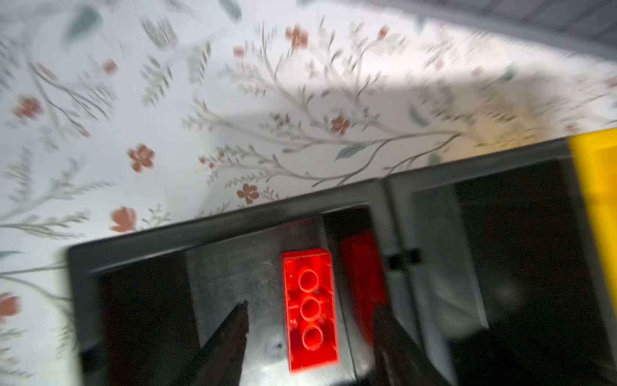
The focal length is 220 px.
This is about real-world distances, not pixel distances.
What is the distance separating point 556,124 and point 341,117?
0.787 ft

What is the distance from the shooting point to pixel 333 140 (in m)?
0.176

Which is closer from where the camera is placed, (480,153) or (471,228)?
(471,228)

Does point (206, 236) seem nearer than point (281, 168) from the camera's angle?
Yes

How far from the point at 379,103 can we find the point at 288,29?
9.4cm

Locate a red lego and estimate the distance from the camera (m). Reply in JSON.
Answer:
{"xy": [310, 310], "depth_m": 0.137}

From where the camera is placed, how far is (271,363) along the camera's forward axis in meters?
0.147

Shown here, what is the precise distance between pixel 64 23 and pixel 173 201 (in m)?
0.133

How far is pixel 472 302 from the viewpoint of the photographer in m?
0.183

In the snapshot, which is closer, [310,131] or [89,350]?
[89,350]

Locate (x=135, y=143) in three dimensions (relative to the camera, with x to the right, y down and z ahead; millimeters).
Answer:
(-118, -31, 147)

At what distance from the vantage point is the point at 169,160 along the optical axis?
150mm

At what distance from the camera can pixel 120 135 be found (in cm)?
14.6

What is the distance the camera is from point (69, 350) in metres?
0.131

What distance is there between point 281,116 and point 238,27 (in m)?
0.073

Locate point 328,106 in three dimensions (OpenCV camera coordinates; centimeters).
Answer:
(1.7, -6.6, 17.8)

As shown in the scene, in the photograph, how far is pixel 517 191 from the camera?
144 millimetres

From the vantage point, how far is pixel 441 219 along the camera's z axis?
187mm
